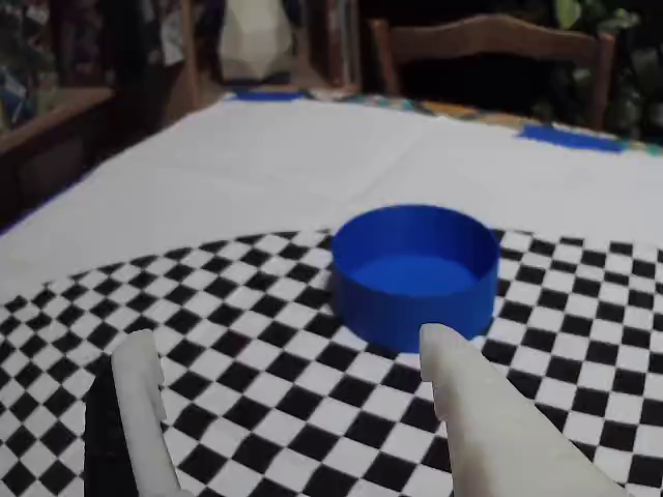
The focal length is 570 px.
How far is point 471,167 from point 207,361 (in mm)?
311

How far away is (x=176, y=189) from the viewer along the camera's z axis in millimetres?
502

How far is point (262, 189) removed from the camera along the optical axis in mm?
493

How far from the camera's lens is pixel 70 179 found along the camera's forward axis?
3.994 feet

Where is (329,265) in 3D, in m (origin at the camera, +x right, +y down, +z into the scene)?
(-0.029, 0.014, 0.389)

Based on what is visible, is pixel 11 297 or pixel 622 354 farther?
pixel 11 297

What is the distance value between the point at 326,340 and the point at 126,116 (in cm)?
122.4

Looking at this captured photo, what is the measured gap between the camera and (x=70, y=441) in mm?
249

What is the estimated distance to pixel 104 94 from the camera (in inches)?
38.61

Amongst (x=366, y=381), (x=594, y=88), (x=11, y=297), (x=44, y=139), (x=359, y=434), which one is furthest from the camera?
(x=44, y=139)

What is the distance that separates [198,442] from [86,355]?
110 millimetres

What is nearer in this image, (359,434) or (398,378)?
(359,434)

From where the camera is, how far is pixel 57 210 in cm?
48.3

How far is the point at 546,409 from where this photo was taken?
10.59 inches

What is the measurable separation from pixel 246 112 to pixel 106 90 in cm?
50.7

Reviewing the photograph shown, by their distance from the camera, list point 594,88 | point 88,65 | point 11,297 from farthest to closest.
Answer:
point 88,65, point 594,88, point 11,297

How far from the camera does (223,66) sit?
1300 mm

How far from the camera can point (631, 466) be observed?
0.228 meters

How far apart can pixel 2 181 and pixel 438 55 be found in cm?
100.6

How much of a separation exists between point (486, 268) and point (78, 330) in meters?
0.274

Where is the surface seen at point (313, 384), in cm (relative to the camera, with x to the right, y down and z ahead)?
(-3.1, 7.4, 29.4)

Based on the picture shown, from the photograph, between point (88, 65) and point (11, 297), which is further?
point (88, 65)

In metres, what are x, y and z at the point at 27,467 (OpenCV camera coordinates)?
(-0.188, 0.121, 0.227)
